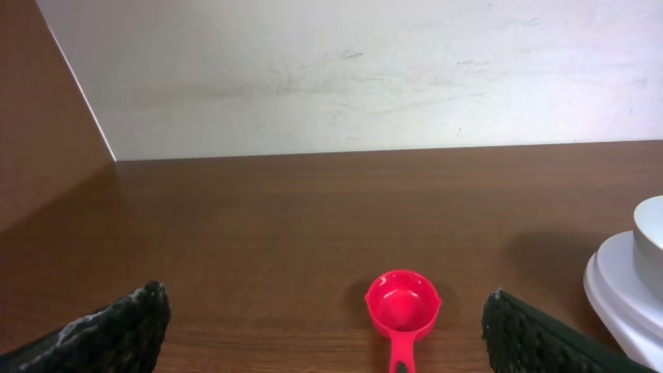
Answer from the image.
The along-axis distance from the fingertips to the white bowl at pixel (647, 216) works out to 6 inches.
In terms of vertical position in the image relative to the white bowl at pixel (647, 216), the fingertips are further down.
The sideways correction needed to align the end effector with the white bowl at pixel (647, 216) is 10 inches right.
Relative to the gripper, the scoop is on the right.
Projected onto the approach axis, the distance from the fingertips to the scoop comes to 6 inches.
